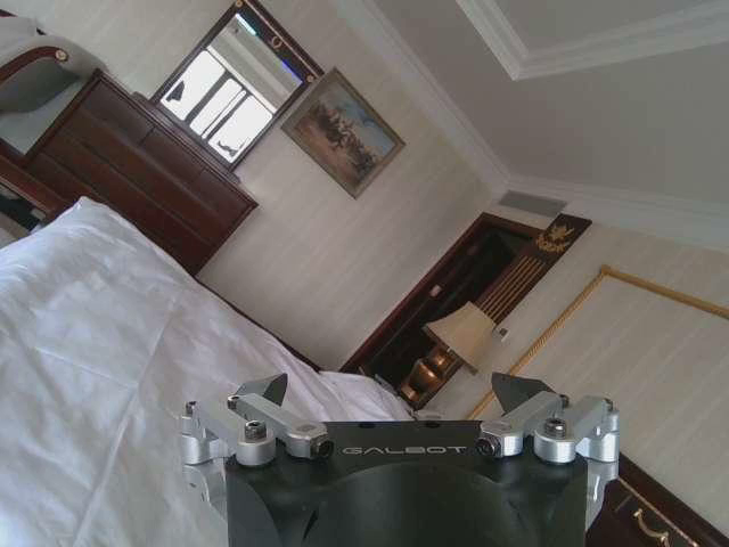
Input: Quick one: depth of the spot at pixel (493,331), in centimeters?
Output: 295.7
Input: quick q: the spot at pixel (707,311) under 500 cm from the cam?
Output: Yes.
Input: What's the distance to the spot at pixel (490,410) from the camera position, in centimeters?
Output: 259.2
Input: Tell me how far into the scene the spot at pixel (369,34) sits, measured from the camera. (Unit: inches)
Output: 130.6
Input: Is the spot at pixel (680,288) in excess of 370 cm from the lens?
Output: No.
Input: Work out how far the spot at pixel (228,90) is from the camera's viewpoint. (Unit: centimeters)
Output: 310.6
